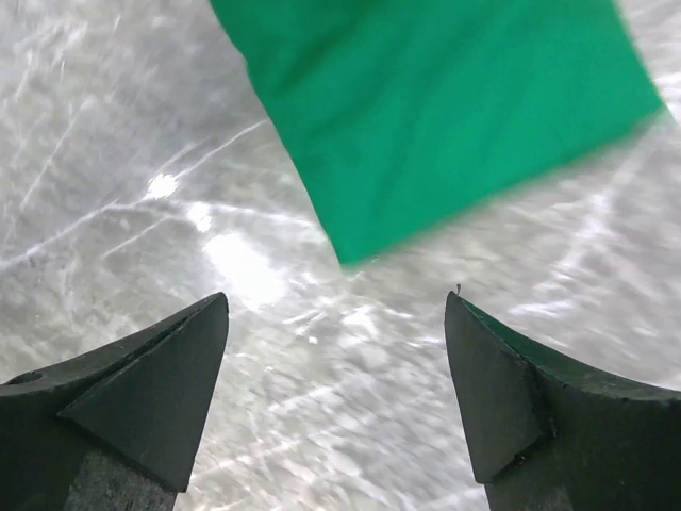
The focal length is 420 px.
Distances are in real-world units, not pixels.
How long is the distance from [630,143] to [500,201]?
88 mm

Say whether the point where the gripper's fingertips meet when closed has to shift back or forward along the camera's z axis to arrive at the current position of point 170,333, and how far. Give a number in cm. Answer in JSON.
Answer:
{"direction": "back", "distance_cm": 4.3}

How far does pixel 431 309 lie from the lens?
0.922ft

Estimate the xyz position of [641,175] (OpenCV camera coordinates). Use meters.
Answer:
(0.186, -0.050, 0.263)

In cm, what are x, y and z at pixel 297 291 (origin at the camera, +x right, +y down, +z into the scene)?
(-3.5, 2.6, 28.9)

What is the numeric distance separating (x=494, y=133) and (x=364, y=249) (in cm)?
11.0

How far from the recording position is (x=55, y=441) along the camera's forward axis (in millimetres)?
64

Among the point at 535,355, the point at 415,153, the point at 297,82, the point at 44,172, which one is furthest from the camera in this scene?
the point at 44,172

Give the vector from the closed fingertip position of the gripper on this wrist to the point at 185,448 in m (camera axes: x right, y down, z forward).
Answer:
(-0.039, 0.035, -0.036)

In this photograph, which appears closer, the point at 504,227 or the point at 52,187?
the point at 504,227

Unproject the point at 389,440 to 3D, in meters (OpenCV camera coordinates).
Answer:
(0.028, 0.129, 0.289)

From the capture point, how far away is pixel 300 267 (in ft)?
0.94

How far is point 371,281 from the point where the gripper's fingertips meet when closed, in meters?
0.14

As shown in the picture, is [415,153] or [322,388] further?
[322,388]

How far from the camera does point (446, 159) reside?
0.846ft

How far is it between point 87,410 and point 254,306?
22.2 cm

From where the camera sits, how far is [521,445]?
3.23 inches

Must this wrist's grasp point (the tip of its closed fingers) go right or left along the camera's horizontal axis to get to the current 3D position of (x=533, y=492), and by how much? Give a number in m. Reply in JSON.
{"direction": "right", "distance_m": 0.041}

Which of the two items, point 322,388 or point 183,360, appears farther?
point 322,388

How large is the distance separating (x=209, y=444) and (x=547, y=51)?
0.35 m

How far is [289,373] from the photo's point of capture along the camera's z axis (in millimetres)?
293

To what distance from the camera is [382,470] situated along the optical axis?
291mm

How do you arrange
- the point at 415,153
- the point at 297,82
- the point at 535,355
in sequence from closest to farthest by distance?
the point at 535,355 → the point at 415,153 → the point at 297,82

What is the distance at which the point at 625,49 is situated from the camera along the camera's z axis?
0.850 feet

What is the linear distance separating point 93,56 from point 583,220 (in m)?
0.35

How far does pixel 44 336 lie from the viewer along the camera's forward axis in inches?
12.20

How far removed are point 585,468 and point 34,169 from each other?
0.37 m
